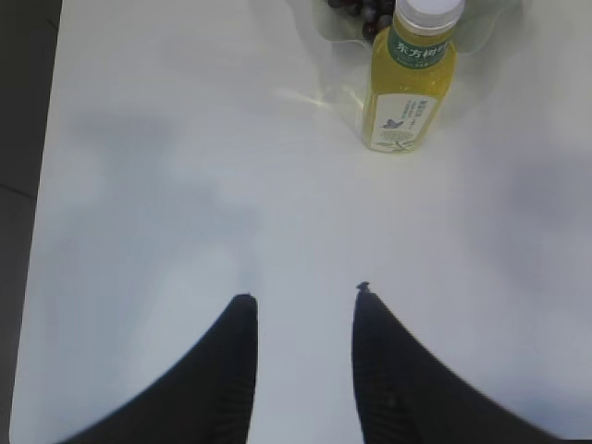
Prompt: In order to align with the bottle, should the arm translate left or right?
(A) right
(B) left
Response: A

Prompt: wrist view, how much up or down to line the jaws with the bottle?
(A) down: 6 centimeters
(B) up: 6 centimeters
Response: B

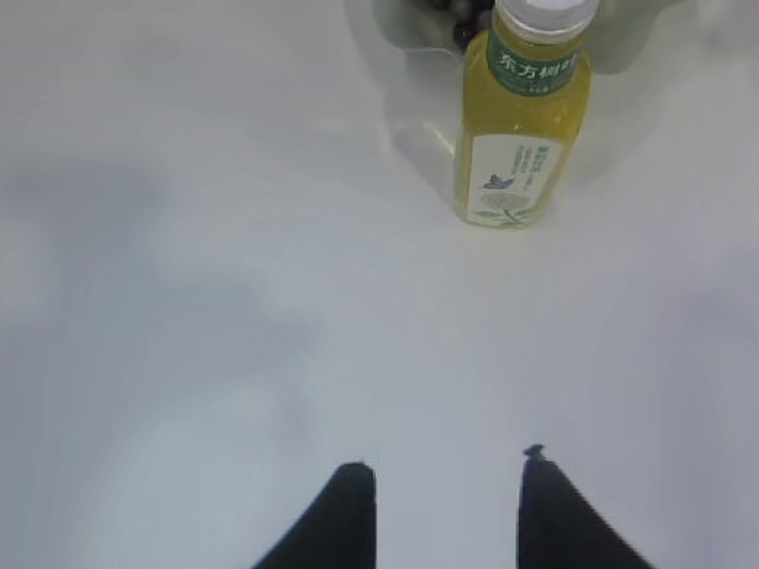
Prompt: In order to align with the bottle, should the arm translate left or right?
(A) left
(B) right
Response: B

Prompt: wrist view, how much up or down to line the jaws with the bottle?
(A) up: 6 centimeters
(B) down: 6 centimeters
Response: A

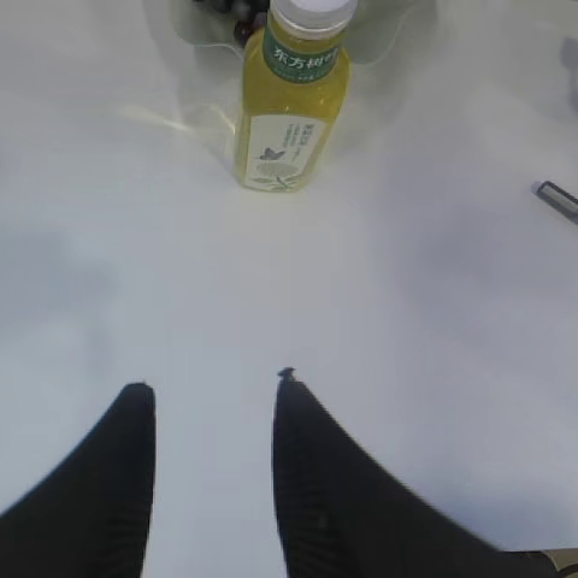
Prompt: In order to align with the bottle, should the arm translate left or right?
(A) right
(B) left
Response: A

Prompt: wrist view, how much up or down to line the jaws with the bottle?
(A) down: 6 centimeters
(B) up: 6 centimeters
Response: B

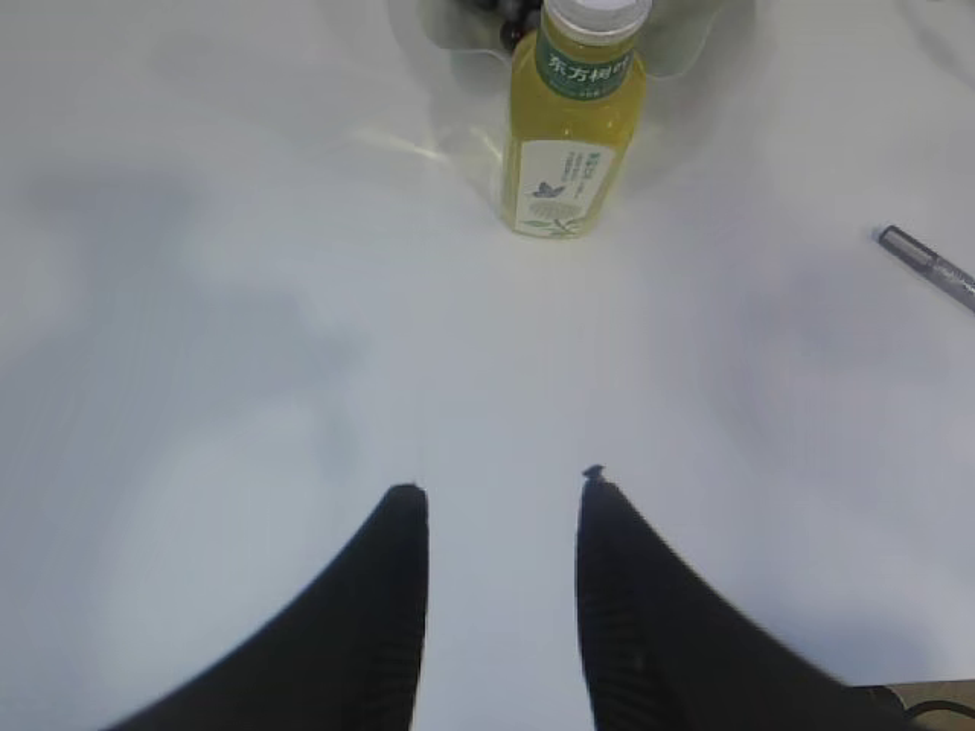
Prompt: In order to align with the bottle, should the arm translate left or right?
(A) right
(B) left
Response: A

Prompt: wrist view, how much up or down to line the jaws with the bottle?
(A) down: 7 centimeters
(B) up: 7 centimeters
Response: B

